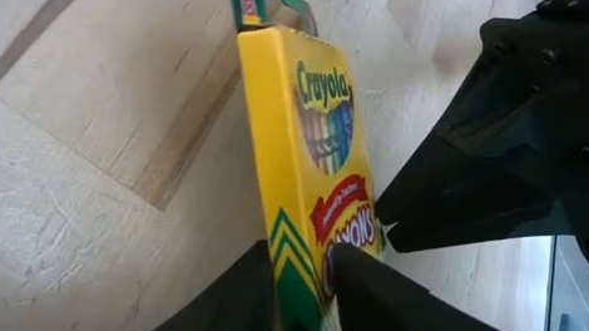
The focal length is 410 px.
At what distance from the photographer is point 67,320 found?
0.077 meters

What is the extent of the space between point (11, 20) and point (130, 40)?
0.081ft

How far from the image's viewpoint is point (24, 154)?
2.97 inches

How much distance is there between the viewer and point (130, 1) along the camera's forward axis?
9.6 cm

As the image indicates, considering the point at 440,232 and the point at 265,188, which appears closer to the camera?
the point at 265,188

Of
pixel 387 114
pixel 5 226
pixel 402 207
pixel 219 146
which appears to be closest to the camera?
pixel 5 226

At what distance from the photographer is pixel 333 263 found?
0.324ft

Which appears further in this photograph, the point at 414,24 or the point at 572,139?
the point at 414,24

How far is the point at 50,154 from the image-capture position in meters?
0.079

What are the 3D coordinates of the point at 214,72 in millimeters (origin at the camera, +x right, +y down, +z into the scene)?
(-22, -26, 112)

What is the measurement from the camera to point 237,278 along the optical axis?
0.080m

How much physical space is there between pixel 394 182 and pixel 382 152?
0.120 ft

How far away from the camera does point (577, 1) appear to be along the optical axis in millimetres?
113

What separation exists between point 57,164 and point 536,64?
4.87 inches

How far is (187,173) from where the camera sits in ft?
0.335

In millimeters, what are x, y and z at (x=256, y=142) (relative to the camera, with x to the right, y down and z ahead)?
(-8, -5, 85)

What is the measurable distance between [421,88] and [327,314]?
142 millimetres

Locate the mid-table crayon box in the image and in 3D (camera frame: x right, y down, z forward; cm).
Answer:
(308, 146), at (0.3, -0.4, 9.1)
